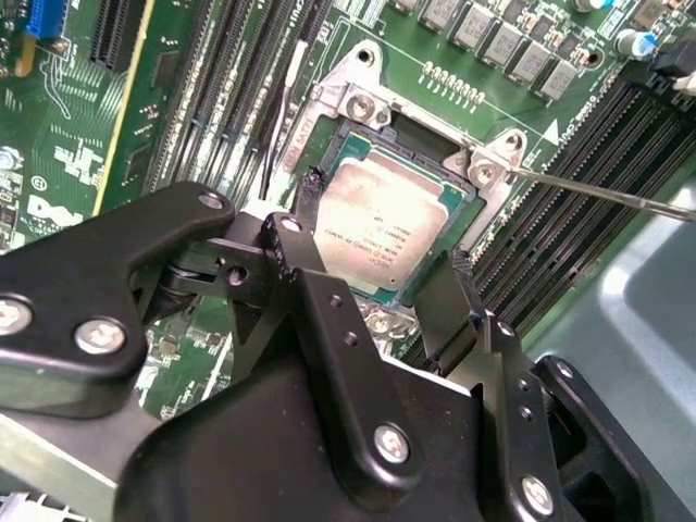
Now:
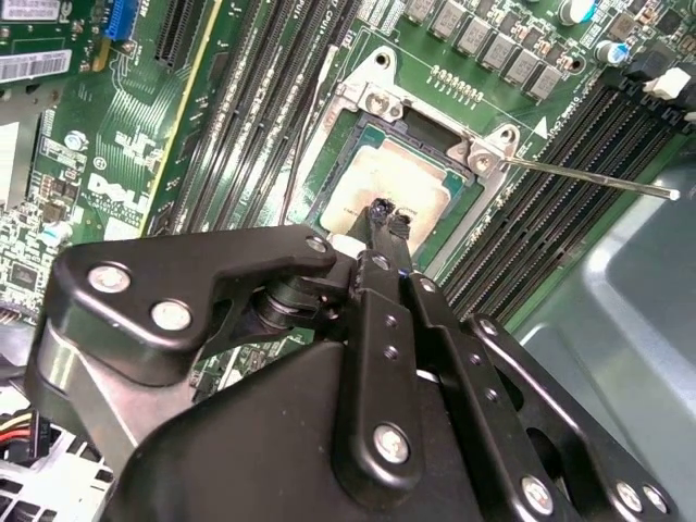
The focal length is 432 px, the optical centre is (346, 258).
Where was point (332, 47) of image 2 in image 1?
[300, 42]
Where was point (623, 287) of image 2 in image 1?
[644, 311]
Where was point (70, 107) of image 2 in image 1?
out of view
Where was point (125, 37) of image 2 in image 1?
[55, 34]
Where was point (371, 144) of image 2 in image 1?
[355, 155]
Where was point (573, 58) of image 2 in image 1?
[590, 50]
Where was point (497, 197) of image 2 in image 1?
[501, 212]
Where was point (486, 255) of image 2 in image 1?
[489, 276]
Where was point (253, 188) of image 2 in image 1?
hidden
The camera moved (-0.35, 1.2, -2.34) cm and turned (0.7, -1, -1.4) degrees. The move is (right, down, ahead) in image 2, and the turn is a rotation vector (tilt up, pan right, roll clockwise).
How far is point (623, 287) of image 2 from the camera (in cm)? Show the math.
In image 1: (644, 311)
Lens distortion: small
With the camera's turn undone = (644, 311) rotated by (-0.7, 1, 1.4) degrees = (654, 325)
Parallax in y = 325 - 287 = 38 px
Pixels from centre = 325 - 258 = 67 px
Depth = (focal length * move down - pixels from centre * move ahead) / parallax = (432 * 1.2 - 67 * (-2.34)) / 38 = (518.4 - (-156.78)) / 38 = 675.18 / 38 = 17.8 cm
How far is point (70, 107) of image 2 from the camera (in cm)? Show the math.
In image 1: out of view, so can't triangulate
Depth ≈ 16.4 cm
